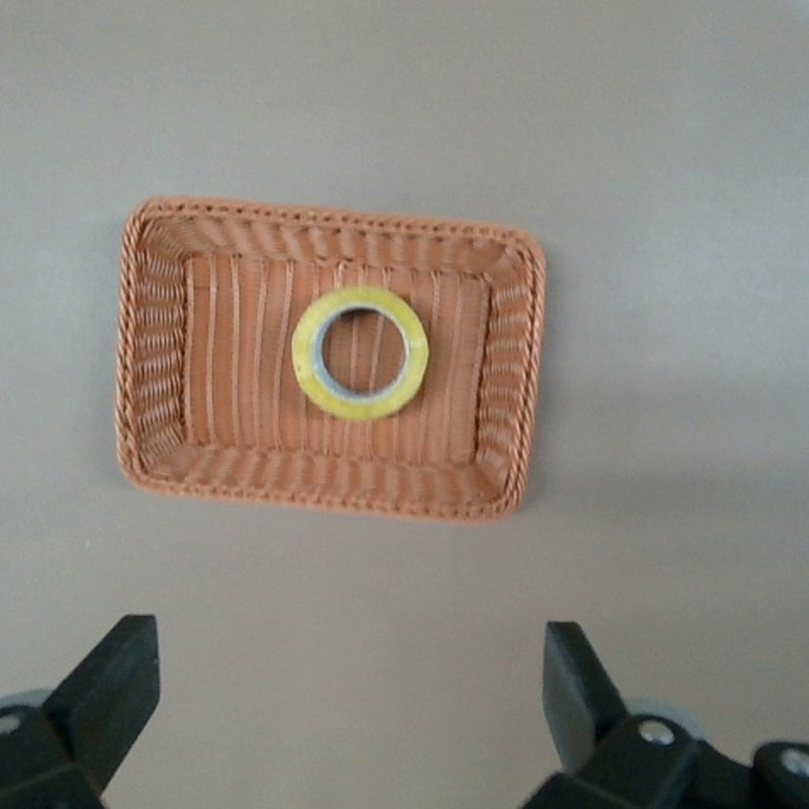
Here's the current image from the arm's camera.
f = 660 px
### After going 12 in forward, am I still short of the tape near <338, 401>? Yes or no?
Yes.

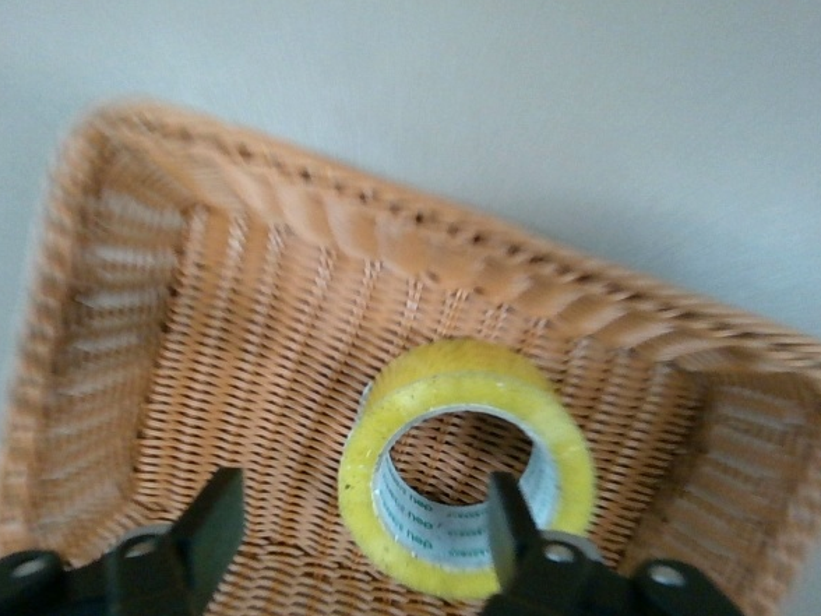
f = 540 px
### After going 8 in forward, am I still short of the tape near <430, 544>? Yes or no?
No.

